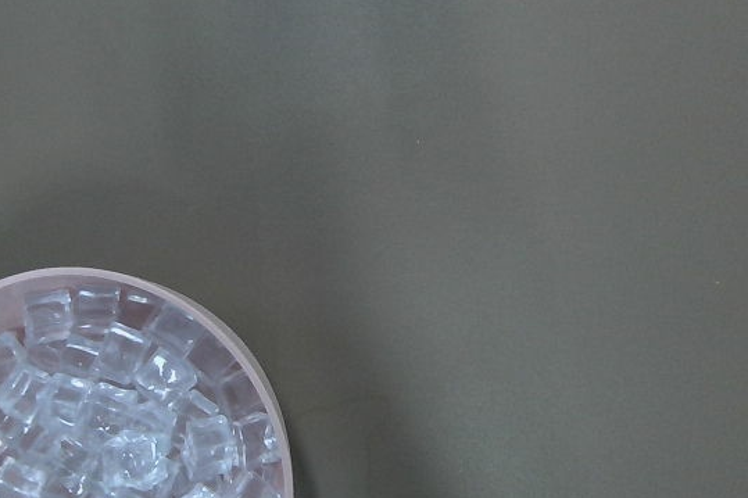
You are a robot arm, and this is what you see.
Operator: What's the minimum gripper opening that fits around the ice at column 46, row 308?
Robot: ~2.4 cm.
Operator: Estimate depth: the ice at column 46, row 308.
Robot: ~32.2 cm.
